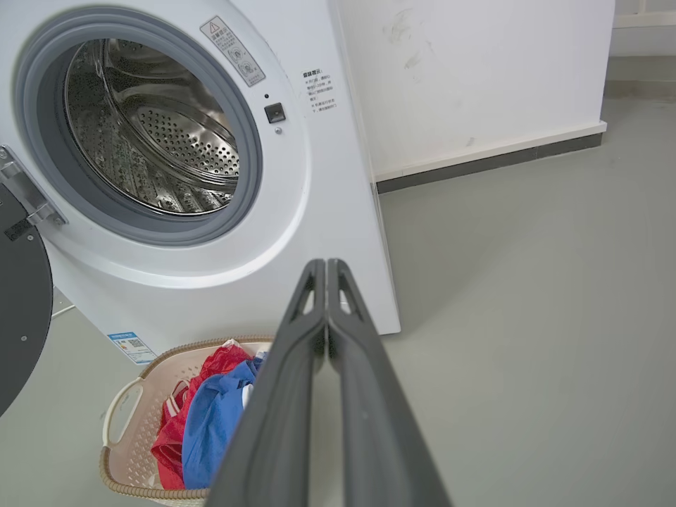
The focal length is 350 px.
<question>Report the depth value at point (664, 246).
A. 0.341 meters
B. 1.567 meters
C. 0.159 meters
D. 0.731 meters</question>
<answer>D</answer>
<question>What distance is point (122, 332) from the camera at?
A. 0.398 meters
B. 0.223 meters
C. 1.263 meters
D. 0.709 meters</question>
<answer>D</answer>
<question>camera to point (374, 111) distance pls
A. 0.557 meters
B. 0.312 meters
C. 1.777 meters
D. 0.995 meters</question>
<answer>D</answer>
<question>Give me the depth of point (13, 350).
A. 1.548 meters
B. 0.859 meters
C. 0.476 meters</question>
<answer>C</answer>
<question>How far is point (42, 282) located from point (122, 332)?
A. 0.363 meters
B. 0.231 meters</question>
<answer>B</answer>
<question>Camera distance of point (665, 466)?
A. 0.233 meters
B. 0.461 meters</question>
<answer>B</answer>
